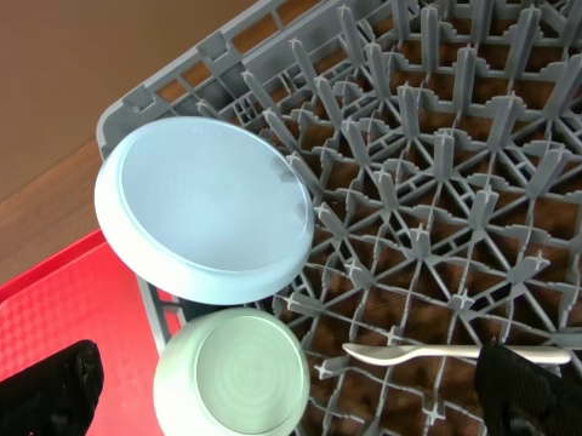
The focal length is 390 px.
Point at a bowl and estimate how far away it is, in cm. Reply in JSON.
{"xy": [232, 372], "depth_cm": 27.1}
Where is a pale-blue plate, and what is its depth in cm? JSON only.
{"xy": [205, 207], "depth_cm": 30.1}
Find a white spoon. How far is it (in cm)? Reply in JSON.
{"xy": [451, 353], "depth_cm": 30.7}
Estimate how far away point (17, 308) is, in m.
0.505
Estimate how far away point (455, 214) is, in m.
0.348
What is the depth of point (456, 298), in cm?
32.5
